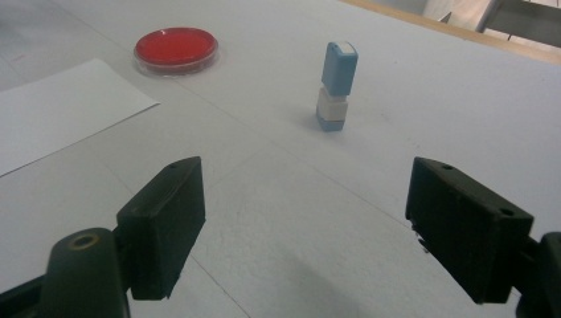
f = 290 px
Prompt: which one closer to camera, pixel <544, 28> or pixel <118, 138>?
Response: Pixel <118, 138>.

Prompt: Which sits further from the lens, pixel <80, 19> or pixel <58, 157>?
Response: Pixel <80, 19>.

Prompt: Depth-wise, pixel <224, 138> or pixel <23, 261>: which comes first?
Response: Pixel <23, 261>.

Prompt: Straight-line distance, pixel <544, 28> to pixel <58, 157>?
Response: 184.5 centimeters.

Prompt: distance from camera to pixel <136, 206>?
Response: 6.8 centimeters.

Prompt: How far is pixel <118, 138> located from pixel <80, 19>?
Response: 25.0 centimeters.

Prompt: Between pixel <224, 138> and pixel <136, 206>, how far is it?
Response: 14.6 centimeters.

